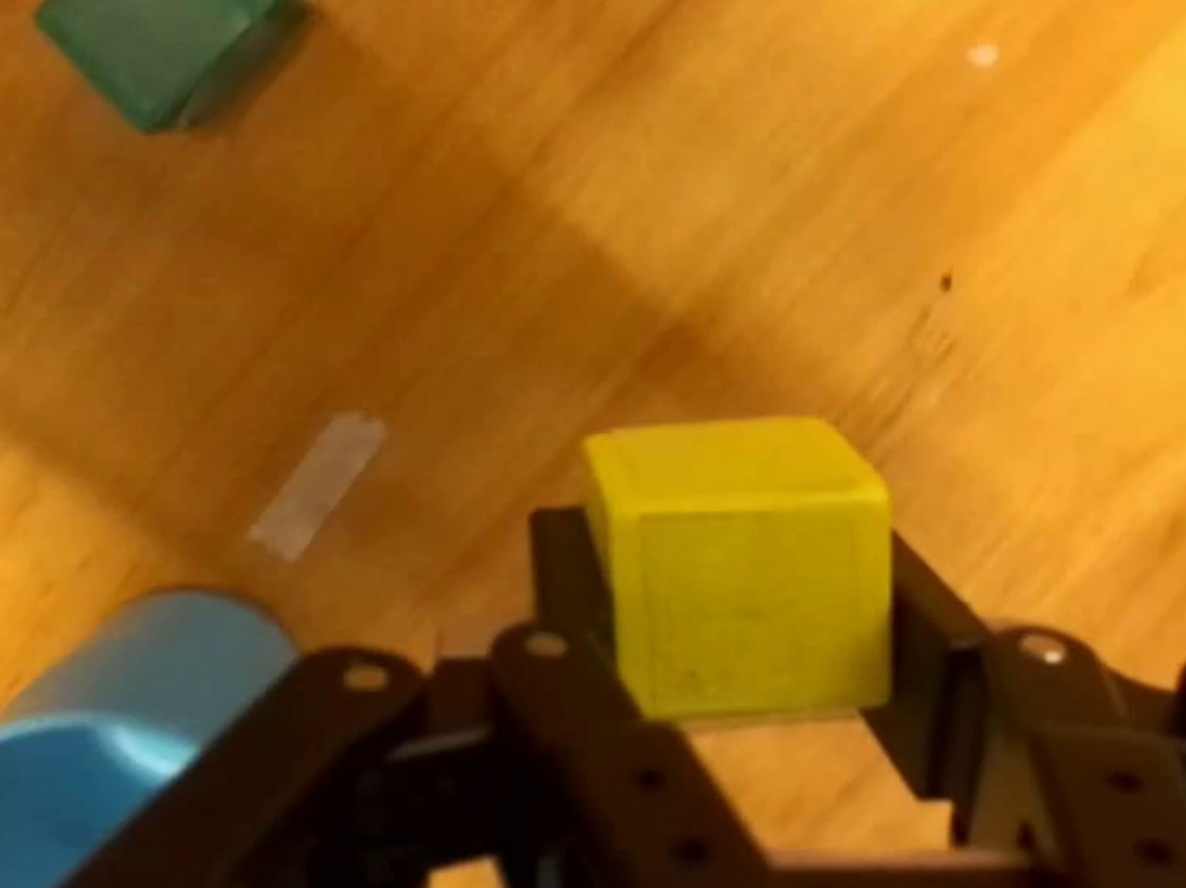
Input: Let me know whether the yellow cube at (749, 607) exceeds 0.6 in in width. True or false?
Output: True.
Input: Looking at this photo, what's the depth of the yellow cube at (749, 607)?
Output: ~146 mm.
